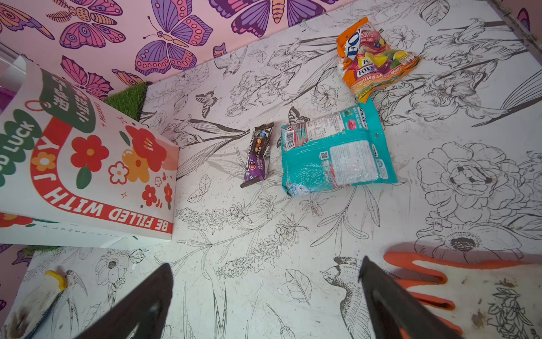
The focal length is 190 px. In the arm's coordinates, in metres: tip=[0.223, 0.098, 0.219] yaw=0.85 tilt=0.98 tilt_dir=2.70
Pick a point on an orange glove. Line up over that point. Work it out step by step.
Orange glove: at (469, 293)
Where the gripper would land: (323, 271)
Offset right in the image ≈ 0.148 m
Offset up in the image ≈ -0.017 m
Image right, in the arm's axes = (cos(yaw), sin(yaw)) = (cos(0.85), sin(0.85)) = (0.660, 0.751)
Image up, in the arm's axes = (-sin(yaw), cos(yaw)) = (-0.751, 0.660)
Move = offset right × image right + offset up × image up = 0.148 × (0.660, 0.751) + (-0.017) × (-0.751, 0.660) = (0.110, 0.100) m
New position = tip + move = (0.223, 0.098) + (0.110, 0.100) = (0.333, 0.198) m
Length of the move = √(0.110² + 0.100²) = 0.149 m
Lined up to begin with (within 0.02 m)? 0.149 ≥ 0.02, so no
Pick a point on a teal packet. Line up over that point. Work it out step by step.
Teal packet: at (334, 155)
Where the gripper would land: (323, 271)
Offset right in the image ≈ 0.039 m
Offset up in the image ≈ 0.150 m
Image right, in the arm's axes = (cos(yaw), sin(yaw)) = (cos(0.85), sin(0.85)) = (0.660, 0.751)
Image up, in the arm's axes = (-sin(yaw), cos(yaw)) = (-0.751, 0.660)
Move = offset right × image right + offset up × image up = 0.039 × (0.660, 0.751) + 0.150 × (-0.751, 0.660) = (-0.087, 0.128) m
New position = tip + move = (0.223, 0.098) + (-0.087, 0.128) = (0.136, 0.226) m
Length of the move = √((-0.087)² + 0.128²) = 0.155 m
Lined up to begin with (within 0.02 m)? 0.155 ≥ 0.02, so no
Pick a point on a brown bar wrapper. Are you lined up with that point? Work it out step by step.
Brown bar wrapper: at (257, 155)
Where the gripper would land: (323, 271)
Offset right in the image ≈ -0.093 m
Offset up in the image ≈ 0.178 m
Image right, in the arm's axes = (cos(yaw), sin(yaw)) = (cos(0.85), sin(0.85)) = (0.660, 0.751)
Image up, in the arm's axes = (-sin(yaw), cos(yaw)) = (-0.751, 0.660)
Move = offset right × image right + offset up × image up = -0.093 × (0.660, 0.751) + 0.178 × (-0.751, 0.660) = (-0.195, 0.048) m
New position = tip + move = (0.223, 0.098) + (-0.195, 0.048) = (0.028, 0.146) m
Length of the move = √((-0.195)² + 0.048²) = 0.201 m
Lined up (within 0.02 m)? 0.201 ≥ 0.02, so no
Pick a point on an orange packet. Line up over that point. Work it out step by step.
Orange packet: at (373, 55)
Where the gripper would land: (323, 271)
Offset right in the image ≈ 0.125 m
Offset up in the image ≈ 0.304 m
Image right, in the arm's axes = (cos(yaw), sin(yaw)) = (cos(0.85), sin(0.85)) = (0.660, 0.751)
Image up, in the arm's axes = (-sin(yaw), cos(yaw)) = (-0.751, 0.660)
Move = offset right × image right + offset up × image up = 0.125 × (0.660, 0.751) + 0.304 × (-0.751, 0.660) = (-0.146, 0.295) m
New position = tip + move = (0.223, 0.098) + (-0.146, 0.295) = (0.077, 0.393) m
Length of the move = √((-0.146)² + 0.295²) = 0.329 m
Lined up to begin with (within 0.02 m)? 0.329 ≥ 0.02, so no
